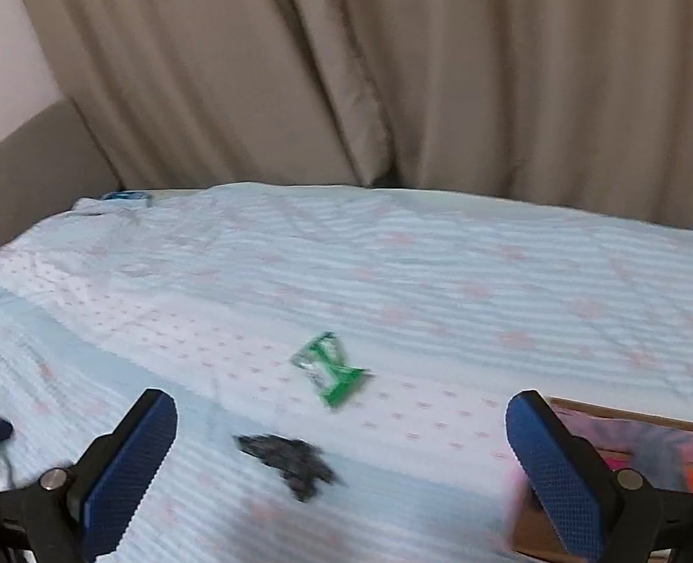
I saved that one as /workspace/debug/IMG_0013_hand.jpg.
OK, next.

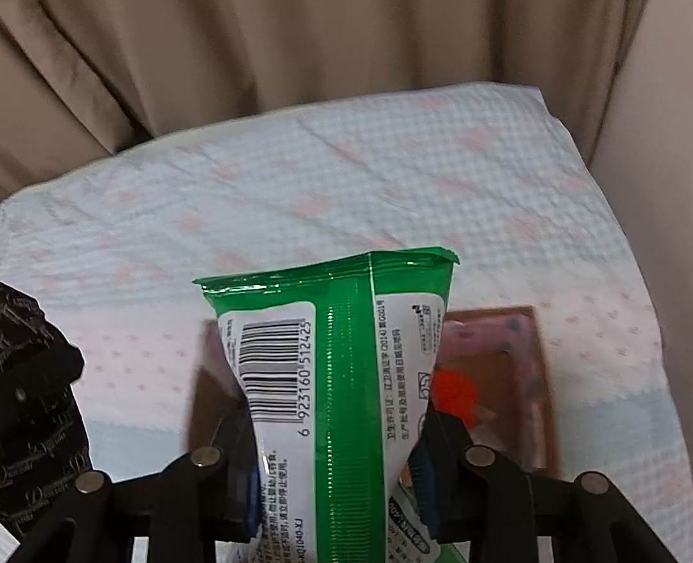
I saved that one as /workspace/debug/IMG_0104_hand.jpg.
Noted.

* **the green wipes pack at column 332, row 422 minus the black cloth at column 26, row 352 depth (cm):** -4.2
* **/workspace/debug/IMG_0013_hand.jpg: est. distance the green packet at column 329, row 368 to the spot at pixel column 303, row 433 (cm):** 9.9
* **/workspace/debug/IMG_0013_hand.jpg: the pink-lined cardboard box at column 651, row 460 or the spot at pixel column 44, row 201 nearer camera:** pink-lined cardboard box at column 651, row 460
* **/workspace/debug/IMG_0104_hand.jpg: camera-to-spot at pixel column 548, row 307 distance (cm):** 40.6
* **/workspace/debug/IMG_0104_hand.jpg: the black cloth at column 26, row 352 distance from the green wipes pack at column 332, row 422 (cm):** 14.3
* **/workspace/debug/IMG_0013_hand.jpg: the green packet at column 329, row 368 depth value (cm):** 53.0
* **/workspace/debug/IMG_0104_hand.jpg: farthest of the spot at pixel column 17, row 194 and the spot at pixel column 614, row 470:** spot at pixel column 17, row 194
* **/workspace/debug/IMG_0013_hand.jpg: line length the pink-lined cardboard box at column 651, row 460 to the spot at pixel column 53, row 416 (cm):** 95.4
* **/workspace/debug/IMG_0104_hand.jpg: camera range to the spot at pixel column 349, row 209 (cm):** 52.3
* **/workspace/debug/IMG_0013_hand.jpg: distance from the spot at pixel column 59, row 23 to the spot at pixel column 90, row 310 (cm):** 95.8
